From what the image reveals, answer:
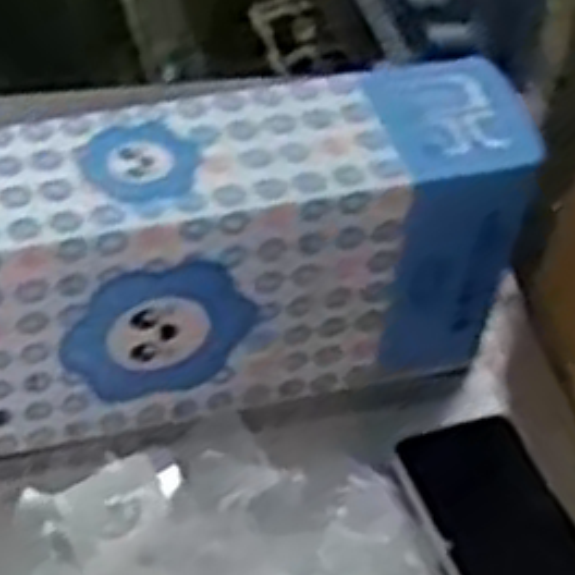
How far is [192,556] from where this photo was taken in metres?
0.73

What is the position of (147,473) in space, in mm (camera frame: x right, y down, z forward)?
(-74, 98, 762)

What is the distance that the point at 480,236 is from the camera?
795 millimetres

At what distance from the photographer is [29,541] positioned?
74.8cm

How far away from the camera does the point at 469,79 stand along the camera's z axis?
796mm

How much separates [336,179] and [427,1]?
1.13 meters

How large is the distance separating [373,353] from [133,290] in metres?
0.16

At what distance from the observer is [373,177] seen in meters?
0.73

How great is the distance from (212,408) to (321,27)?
1334 mm

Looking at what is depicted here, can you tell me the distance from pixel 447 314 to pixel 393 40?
122.9 centimetres

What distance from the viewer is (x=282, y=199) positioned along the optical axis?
0.72 metres

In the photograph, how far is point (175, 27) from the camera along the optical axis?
2.07 m

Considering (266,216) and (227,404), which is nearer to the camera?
(266,216)

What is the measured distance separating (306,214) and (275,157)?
33 millimetres

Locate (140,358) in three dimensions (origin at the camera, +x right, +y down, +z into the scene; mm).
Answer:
(-76, 37, 756)

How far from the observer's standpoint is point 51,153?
727mm

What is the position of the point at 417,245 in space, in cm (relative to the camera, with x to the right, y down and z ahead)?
(7.2, -2.3, 83.1)

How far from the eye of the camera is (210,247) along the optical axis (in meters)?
0.72

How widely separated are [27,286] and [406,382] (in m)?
0.26
